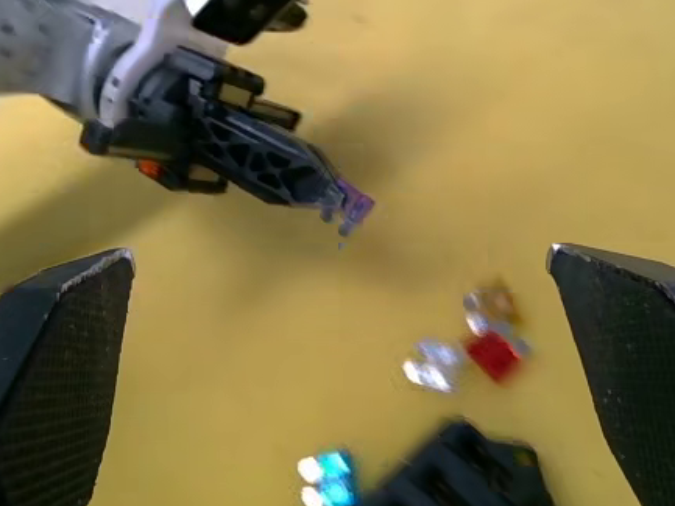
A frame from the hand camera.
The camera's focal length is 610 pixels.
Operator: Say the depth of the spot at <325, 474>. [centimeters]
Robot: 23.1cm
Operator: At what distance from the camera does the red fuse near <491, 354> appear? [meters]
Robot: 0.243m
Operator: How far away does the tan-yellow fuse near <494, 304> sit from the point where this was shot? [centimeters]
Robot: 25.5cm
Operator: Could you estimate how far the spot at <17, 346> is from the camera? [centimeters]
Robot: 6.4cm
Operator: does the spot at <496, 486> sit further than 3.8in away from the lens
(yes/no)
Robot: yes
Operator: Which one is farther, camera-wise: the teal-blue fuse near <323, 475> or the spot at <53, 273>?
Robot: the teal-blue fuse near <323, 475>
